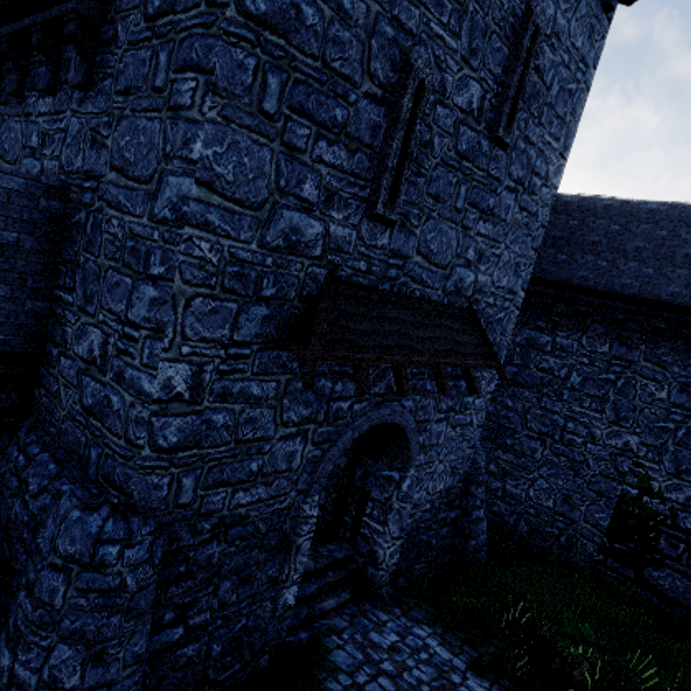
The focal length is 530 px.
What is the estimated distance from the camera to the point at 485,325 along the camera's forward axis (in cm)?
1204

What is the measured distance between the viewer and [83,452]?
6.86 metres

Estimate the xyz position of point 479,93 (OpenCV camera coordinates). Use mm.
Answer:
(2190, -4200, 9260)

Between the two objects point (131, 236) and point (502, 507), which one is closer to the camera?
point (131, 236)

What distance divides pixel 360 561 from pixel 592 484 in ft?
27.2

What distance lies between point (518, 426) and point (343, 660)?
34.8 ft

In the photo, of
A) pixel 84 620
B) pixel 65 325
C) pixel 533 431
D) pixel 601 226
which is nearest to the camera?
pixel 84 620

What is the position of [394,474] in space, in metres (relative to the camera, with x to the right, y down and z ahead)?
(1.02, 2.76, 11.30)

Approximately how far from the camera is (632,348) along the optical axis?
15.8 m

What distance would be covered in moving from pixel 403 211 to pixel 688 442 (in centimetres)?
1134

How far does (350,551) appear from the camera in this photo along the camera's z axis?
11672 millimetres

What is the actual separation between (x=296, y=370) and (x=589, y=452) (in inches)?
474

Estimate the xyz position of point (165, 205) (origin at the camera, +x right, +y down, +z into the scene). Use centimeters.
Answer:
(-205, -158, 586)

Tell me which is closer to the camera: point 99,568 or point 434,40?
point 99,568

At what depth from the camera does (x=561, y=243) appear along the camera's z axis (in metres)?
16.7

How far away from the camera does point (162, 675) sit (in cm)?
670

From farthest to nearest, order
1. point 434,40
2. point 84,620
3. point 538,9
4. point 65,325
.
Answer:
point 538,9 > point 434,40 > point 65,325 > point 84,620

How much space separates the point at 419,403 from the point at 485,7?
22.4 feet

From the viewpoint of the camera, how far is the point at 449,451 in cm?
1254

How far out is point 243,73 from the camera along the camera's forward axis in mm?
5727

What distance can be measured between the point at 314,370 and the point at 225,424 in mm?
1430

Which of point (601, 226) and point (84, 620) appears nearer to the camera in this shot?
point (84, 620)

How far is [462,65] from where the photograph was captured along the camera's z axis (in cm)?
869
